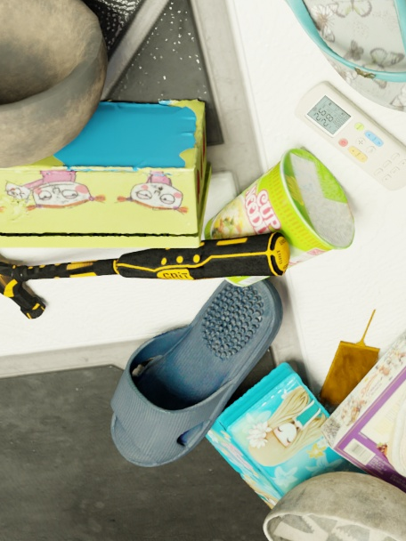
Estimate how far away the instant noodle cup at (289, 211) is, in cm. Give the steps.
Edges: (207, 239), (309, 151)
Physical size across the line of sight ≈ 11.9 cm
Apparent size = sqrt((309 - 207)^2 + (239 - 151)^2) = 135 px
Focal length ≈ 820 px
Distance = focal length * physical size / apparent size = 820 * 11.9 / 135 = 72.3 cm
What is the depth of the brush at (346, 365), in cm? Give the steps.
Edges: (373, 310), (328, 409)
Physical size across the line of sight ≈ 11.4 cm
Apparent size = sqrt((373 - 328)^2 + (409 - 310)^2) = 109 px
Distance = focal length * physical size / apparent size = 820 * 11.4 / 109 = 85.8 cm
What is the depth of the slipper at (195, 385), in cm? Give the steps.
Edges: (265, 279), (131, 463)
Physical size across the line of sight ≈ 22.3 cm
Apparent size = sqrt((265 - 131)^2 + (463 - 279)^2) = 228 px
Distance = focal length * physical size / apparent size = 820 * 22.3 / 228 = 80.2 cm
